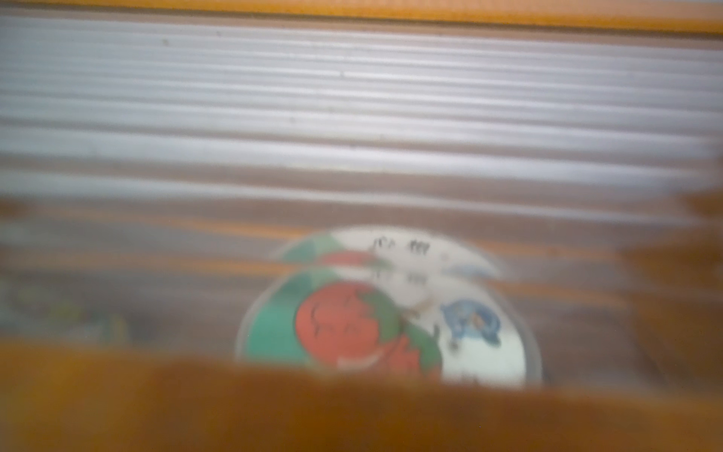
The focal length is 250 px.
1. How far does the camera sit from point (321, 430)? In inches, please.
2.6
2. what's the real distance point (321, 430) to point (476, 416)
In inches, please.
1.6
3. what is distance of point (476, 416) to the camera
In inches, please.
2.5
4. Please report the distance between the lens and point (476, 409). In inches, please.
2.6
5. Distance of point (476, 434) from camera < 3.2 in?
yes
